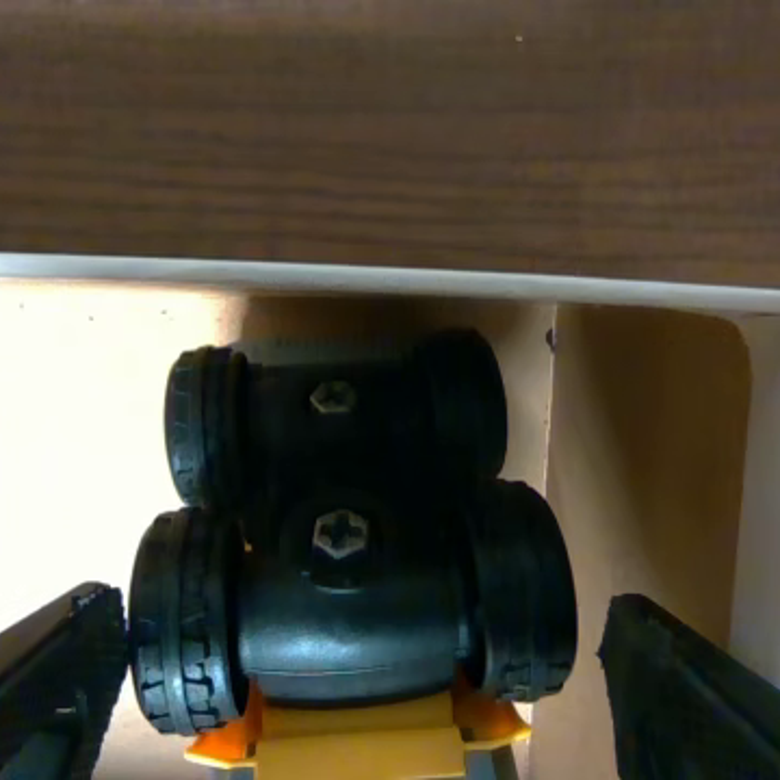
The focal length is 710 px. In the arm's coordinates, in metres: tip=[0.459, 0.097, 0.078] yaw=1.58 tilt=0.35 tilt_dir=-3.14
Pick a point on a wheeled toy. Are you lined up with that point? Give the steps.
Wheeled toy: at (332, 531)
Spot straight below the gripper: (358, 641)
Gap right in the image ≈ -0.004 m
Gap up in the image ≈ 0.014 m
Image right, in the arm's axes = (cos(yaw), sin(yaw)) = (cos(1.58), sin(1.58)) = (-0.009, 1.000)
Image up, in the arm's axes = (-sin(yaw), cos(yaw)) = (-1.000, -0.009)
Move = gap right * image right + gap up * image up = -0.004 * (-0.009, 1.000) + 0.014 * (-1.000, -0.009) = (-0.014, -0.004) m
New position = tip + move = (0.459, 0.097) + (-0.014, -0.004) = (0.445, 0.093) m
Length of the move = sqrt((-0.014)^2 + (-0.004)^2) = 0.015 m
Lined up (within 0.02 m)? 0.015 < 0.02, so yes
